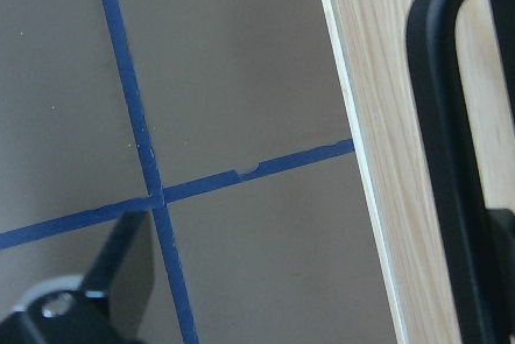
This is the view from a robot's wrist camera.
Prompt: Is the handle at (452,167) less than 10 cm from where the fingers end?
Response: yes

